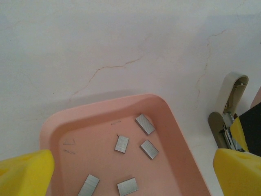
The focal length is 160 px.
depth at the stapler at <230, 102>:
200mm.
end effector advance needed to reach the salmon-pink tray at <175, 122>:
71mm.
side shift to align with the salmon-pink tray at <175, 122>:
45mm right.
L/R of the stapler at <230, 102> w.r.t. gripper:
Right.
